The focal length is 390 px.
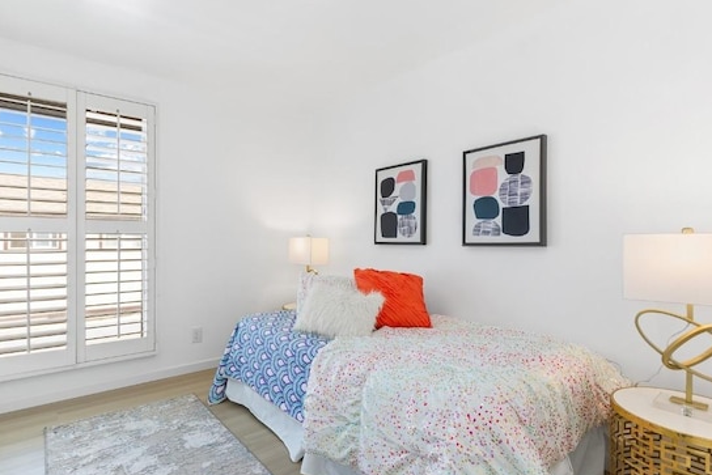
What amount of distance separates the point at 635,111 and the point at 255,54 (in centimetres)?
241

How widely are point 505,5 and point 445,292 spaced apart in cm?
187

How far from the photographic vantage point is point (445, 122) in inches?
116

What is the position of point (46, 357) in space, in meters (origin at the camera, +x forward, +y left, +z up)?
(2.70, 2.14, -0.83)

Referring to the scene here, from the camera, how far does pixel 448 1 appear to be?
227 centimetres

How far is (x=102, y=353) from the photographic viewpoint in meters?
2.92

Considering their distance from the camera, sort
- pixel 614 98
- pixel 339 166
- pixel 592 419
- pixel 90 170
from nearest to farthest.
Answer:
pixel 592 419 < pixel 614 98 < pixel 90 170 < pixel 339 166

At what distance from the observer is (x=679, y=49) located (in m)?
1.90

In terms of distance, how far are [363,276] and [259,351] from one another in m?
0.86

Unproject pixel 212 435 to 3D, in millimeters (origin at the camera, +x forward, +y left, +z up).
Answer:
(2306, 849, -1172)

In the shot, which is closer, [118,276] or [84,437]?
[84,437]

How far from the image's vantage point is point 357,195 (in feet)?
12.1

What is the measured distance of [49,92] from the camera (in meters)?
2.74

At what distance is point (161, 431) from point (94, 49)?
2.60 meters

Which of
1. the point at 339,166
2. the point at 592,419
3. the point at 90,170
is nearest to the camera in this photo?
the point at 592,419

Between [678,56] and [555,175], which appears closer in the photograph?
[678,56]

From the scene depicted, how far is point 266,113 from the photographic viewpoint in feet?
12.6

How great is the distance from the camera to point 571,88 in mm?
2284

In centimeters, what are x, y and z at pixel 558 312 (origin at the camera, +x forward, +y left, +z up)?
(229, -118, -44)

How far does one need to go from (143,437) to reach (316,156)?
2905 mm

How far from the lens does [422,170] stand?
3.08 metres

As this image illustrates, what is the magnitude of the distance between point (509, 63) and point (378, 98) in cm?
123

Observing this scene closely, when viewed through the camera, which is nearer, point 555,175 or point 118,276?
point 555,175
